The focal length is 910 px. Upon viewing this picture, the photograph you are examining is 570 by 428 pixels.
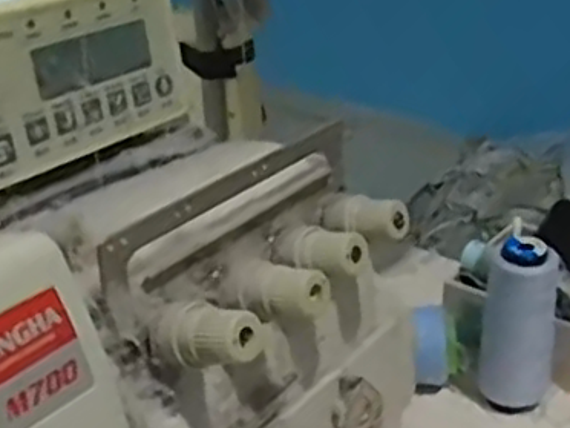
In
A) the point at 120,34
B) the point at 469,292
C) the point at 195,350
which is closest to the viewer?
the point at 195,350

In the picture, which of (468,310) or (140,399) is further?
(468,310)

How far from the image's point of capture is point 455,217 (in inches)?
84.50

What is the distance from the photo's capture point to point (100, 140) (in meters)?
0.398

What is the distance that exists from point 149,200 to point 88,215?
3.4 centimetres

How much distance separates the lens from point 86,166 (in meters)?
0.401

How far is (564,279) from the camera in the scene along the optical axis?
1.900ft

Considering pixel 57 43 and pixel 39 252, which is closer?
pixel 39 252

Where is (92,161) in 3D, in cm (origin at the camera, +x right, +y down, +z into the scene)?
(-8.2, -2.2, 40.2)

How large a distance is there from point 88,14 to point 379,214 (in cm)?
14.4

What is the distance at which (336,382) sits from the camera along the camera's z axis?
0.402m

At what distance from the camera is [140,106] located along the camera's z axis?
1.355ft

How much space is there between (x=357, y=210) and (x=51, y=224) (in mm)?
118

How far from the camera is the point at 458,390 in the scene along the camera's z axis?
58.0 centimetres

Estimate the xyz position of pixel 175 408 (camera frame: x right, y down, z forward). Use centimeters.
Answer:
(-3.7, 6.7, 32.0)

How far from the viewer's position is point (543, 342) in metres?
0.545

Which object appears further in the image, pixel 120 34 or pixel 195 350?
pixel 120 34

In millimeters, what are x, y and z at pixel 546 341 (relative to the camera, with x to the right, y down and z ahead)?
(160, 78, 545)

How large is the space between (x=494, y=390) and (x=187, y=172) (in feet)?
0.882

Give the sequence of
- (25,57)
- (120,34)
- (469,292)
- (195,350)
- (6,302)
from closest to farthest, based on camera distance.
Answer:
(6,302) < (195,350) < (25,57) < (120,34) < (469,292)

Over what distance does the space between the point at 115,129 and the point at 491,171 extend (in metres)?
1.881

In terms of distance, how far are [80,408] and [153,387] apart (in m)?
0.048

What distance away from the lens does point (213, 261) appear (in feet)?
1.116
